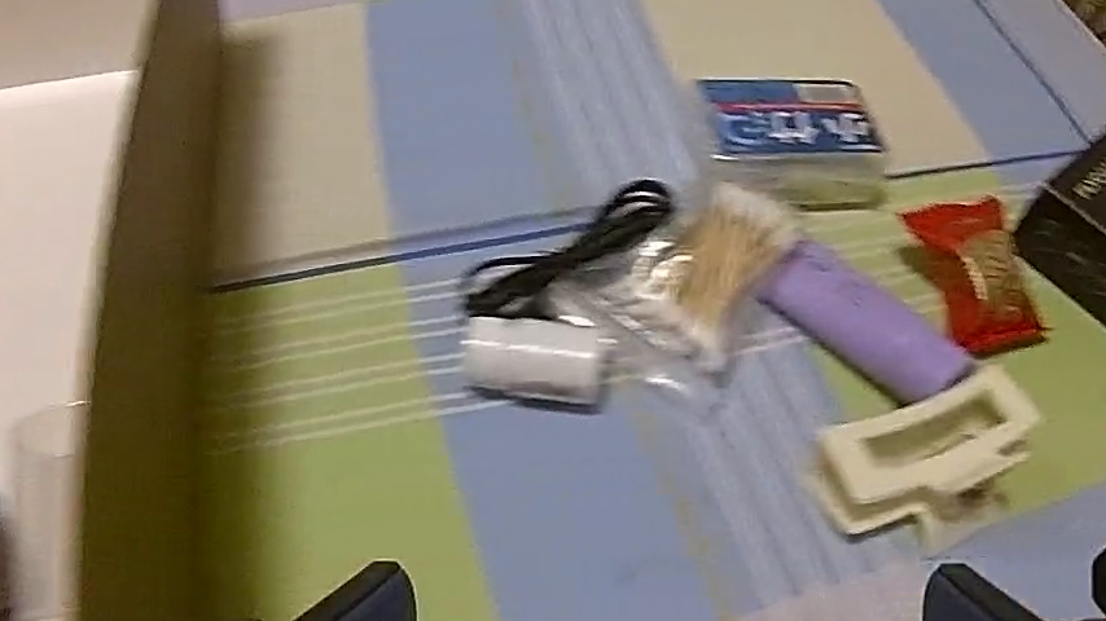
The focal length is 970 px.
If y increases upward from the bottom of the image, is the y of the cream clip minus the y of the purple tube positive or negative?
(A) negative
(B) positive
A
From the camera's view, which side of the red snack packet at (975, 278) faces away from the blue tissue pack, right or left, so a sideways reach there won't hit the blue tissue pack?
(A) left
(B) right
B
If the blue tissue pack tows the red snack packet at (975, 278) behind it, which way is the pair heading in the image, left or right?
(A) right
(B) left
B
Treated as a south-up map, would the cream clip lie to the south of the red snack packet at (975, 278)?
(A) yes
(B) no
B
